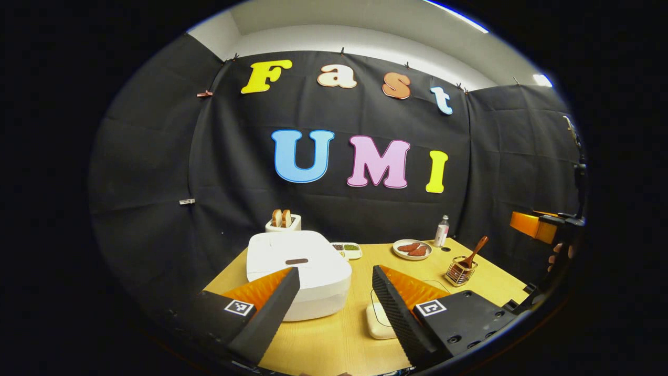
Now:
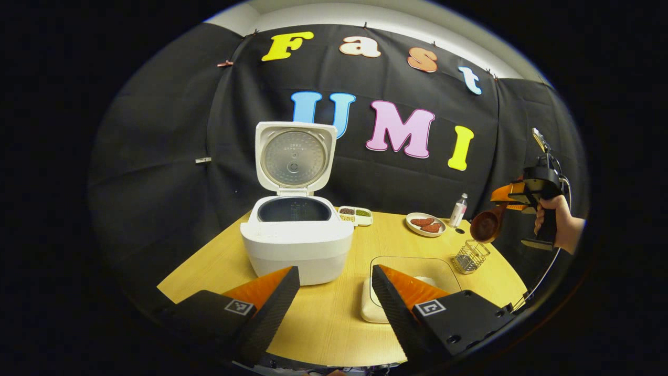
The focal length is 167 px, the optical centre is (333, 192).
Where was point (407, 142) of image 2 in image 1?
[386, 174]
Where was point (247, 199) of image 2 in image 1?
[236, 239]
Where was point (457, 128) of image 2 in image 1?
[432, 153]
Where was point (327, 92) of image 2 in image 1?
[307, 130]
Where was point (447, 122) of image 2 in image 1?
[422, 149]
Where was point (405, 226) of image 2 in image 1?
[393, 253]
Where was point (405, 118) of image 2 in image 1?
[382, 151]
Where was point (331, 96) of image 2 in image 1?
[311, 134]
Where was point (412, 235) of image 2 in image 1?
[401, 261]
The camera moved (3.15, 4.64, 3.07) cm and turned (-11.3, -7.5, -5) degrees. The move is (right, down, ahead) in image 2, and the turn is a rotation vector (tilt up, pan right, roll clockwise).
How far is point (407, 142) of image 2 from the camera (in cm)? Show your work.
Same point in image 1: (386, 174)
Lens distortion: too large to triangulate
Depth ≈ 78.8 cm
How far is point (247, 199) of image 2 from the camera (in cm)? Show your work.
Same point in image 1: (236, 239)
Lens distortion: too large to triangulate
Depth ≈ 93.1 cm
